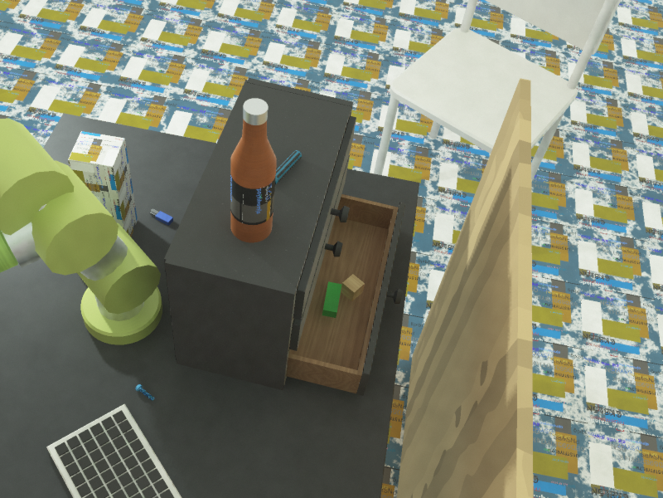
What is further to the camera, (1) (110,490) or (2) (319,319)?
(2) (319,319)

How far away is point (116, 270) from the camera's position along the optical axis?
113.9cm

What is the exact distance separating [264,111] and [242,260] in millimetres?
238

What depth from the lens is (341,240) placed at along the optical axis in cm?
143.9

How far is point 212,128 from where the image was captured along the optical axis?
2.615 meters

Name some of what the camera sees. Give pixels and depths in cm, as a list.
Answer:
- plug (162,217): 143.2 cm
- box (106,174): 123.8 cm
- block (352,287): 133.8 cm

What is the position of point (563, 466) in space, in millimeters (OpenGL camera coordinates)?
(616, -579, -1982)

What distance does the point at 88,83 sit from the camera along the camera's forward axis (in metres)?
2.685

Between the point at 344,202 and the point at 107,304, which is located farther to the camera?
the point at 344,202

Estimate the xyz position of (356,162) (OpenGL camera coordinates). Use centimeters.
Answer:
(8.8, 30.1, -258.9)

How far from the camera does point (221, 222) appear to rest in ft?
3.567

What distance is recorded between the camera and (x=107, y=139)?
1.257m

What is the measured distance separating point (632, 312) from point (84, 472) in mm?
1783

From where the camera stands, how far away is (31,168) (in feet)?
2.888

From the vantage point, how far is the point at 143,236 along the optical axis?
4.637ft

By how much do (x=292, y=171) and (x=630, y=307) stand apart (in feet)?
5.129

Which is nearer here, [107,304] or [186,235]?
[186,235]

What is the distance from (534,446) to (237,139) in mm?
1286
